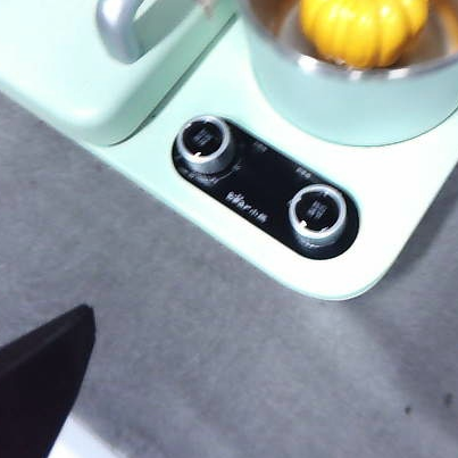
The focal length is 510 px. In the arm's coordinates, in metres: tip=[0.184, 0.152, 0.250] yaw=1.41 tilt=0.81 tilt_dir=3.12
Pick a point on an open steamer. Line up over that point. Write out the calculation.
Open steamer: at (388, 85)
Going straight down, the gripper lands at: (330, 390)
Gap right in the picture ≈ 0.039 m
Gap up in the picture ≈ 0.136 m
Picture right, in the arm's axes = (cos(yaw), sin(yaw)) = (cos(1.41), sin(1.41)) = (0.160, 0.987)
Picture up, in the arm's axes = (-sin(yaw), cos(yaw)) = (-0.987, 0.160)
Move = gap right * picture right + gap up * picture up = 0.039 * (0.160, 0.987) + 0.136 * (-0.987, 0.160) = (-0.128, 0.060) m
New position = tip + move = (0.184, 0.152) + (-0.128, 0.060) = (0.056, 0.212) m
Distance to move = sqrt((-0.128)^2 + 0.060^2) = 0.141 m
Already lined up (within 0.02 m)? 0.141 >= 0.02, so no
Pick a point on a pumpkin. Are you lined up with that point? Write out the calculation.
Pumpkin: at (365, 1)
Going straight down, the gripper lands at: (330, 390)
Gap right in the picture ≈ 0.032 m
Gap up in the picture ≈ 0.209 m
Picture right, in the arm's axes = (cos(yaw), sin(yaw)) = (cos(1.41), sin(1.41)) = (0.160, 0.987)
Picture up, in the arm's axes = (-sin(yaw), cos(yaw)) = (-0.987, 0.160)
Move = gap right * picture right + gap up * picture up = 0.032 * (0.160, 0.987) + 0.209 * (-0.987, 0.160) = (-0.201, 0.065) m
New position = tip + move = (0.184, 0.152) + (-0.201, 0.065) = (-0.017, 0.217) m
Distance to move = sqrt((-0.201)^2 + 0.065^2) = 0.211 m
Lined up (within 0.02 m)? 0.211 >= 0.02, so no
